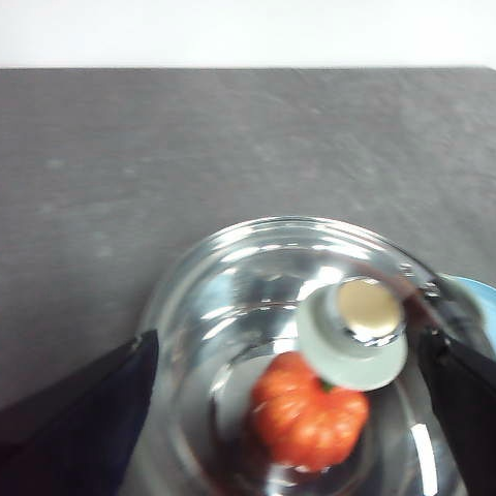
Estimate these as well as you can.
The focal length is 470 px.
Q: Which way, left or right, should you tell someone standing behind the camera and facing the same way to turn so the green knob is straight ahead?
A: right
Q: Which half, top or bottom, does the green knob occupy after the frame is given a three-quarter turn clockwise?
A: top
